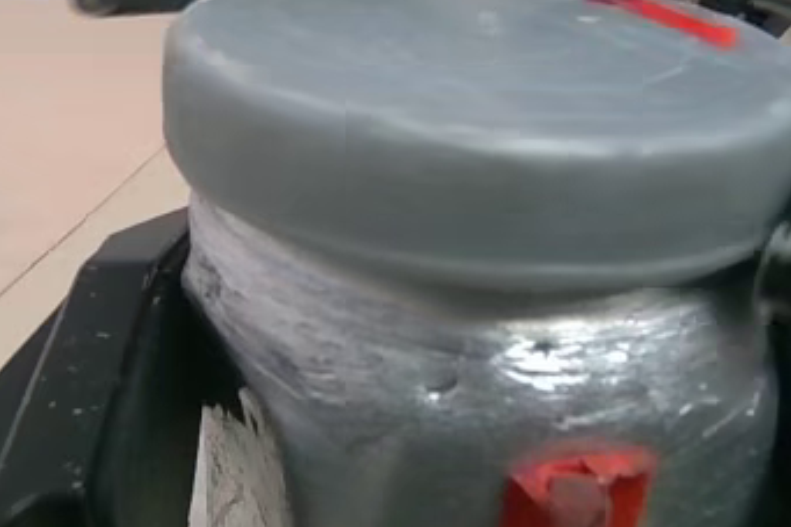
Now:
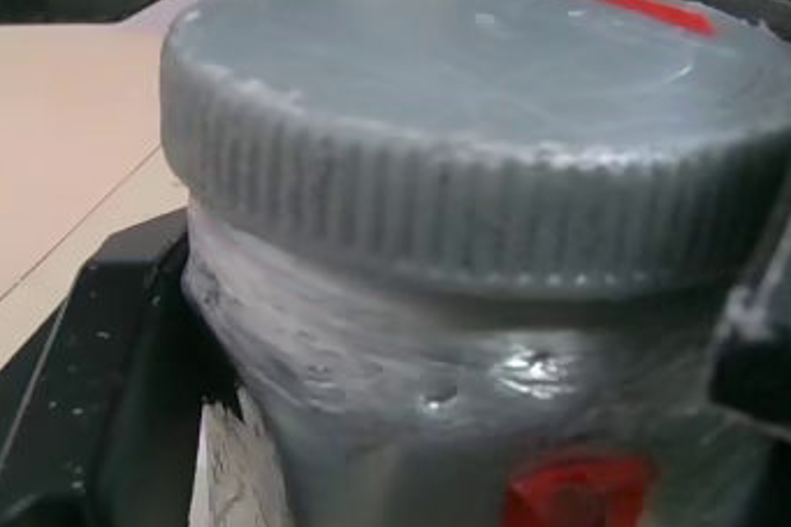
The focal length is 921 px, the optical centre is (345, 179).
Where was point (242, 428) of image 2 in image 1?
on the gripper
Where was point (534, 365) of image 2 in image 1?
moved
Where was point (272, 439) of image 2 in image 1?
on the gripper
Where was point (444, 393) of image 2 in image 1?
moved
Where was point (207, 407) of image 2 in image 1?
on the gripper
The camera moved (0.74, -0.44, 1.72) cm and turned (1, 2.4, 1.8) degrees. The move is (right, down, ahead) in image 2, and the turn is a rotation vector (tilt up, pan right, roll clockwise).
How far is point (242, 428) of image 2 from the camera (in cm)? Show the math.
In image 1: it moves with the camera, so can't triangulate
Depth by eye ≈ 7.5 cm
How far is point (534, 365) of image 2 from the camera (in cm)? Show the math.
In image 1: it moved, so can't triangulate
Depth by eye ≈ 5.9 cm
